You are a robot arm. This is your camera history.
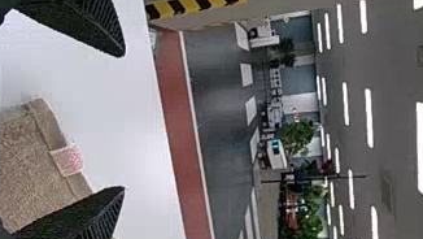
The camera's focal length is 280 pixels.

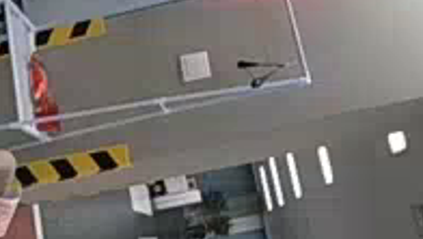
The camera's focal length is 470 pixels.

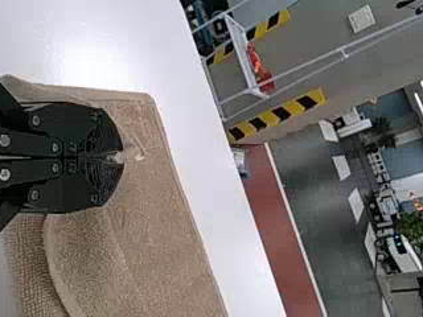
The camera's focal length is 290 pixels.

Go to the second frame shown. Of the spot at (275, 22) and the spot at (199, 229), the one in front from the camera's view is the spot at (275, 22).
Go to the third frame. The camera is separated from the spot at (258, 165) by 2.7m.
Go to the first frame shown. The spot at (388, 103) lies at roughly 4.6m from the camera.
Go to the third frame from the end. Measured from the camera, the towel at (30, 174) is 0.2m away.
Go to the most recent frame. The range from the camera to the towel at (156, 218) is 0.3m.
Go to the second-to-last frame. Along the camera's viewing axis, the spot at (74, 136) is 2.0m out.
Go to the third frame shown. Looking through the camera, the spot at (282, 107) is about 2.0m away.
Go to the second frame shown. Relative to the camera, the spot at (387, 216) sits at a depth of 4.6m.
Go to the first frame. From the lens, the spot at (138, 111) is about 0.4m away.
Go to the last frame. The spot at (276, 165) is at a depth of 3.2m.
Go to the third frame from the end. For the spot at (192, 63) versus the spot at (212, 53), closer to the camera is the spot at (192, 63).
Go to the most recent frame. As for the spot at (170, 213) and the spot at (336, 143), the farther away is the spot at (336, 143).
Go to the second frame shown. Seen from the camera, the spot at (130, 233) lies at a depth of 5.9m.
